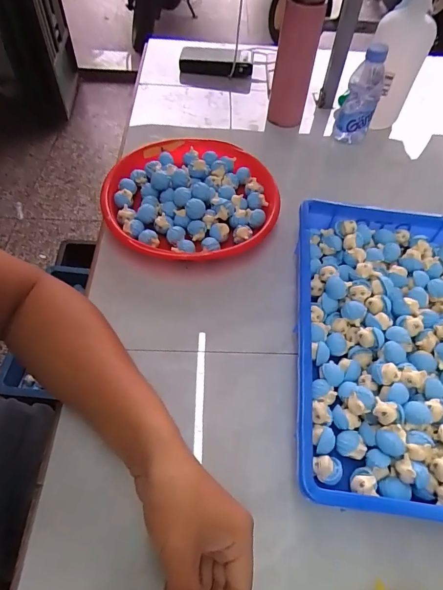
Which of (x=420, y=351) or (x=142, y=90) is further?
(x=142, y=90)

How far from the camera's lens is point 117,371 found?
35.0 centimetres

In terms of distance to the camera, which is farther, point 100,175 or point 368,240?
point 100,175

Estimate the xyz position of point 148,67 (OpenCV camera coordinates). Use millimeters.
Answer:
(-178, -554, 903)

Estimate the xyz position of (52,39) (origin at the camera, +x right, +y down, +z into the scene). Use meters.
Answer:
(-0.702, -1.059, 1.540)

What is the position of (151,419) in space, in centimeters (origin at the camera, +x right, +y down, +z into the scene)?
(-5.9, 10.7, 31.7)

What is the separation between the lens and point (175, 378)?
1.406 feet

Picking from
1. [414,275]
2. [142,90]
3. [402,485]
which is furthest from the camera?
[142,90]

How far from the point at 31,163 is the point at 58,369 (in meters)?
1.531

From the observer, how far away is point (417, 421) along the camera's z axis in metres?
0.364

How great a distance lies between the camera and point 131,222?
0.507m

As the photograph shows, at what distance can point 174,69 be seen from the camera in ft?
2.864

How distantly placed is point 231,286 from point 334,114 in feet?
1.554

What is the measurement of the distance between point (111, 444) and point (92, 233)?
4.096 feet

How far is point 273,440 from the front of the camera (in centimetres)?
39.3

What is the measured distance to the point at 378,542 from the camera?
0.360m

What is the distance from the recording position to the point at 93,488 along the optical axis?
346 mm

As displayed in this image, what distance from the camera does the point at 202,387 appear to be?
0.425m

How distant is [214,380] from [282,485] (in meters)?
0.128

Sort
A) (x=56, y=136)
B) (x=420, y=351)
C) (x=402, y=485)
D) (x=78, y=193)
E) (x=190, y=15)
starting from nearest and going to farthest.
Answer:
(x=402, y=485) → (x=420, y=351) → (x=78, y=193) → (x=56, y=136) → (x=190, y=15)

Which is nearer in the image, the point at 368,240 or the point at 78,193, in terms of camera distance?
the point at 368,240

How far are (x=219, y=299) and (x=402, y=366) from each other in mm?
224

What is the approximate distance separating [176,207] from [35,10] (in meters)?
1.521
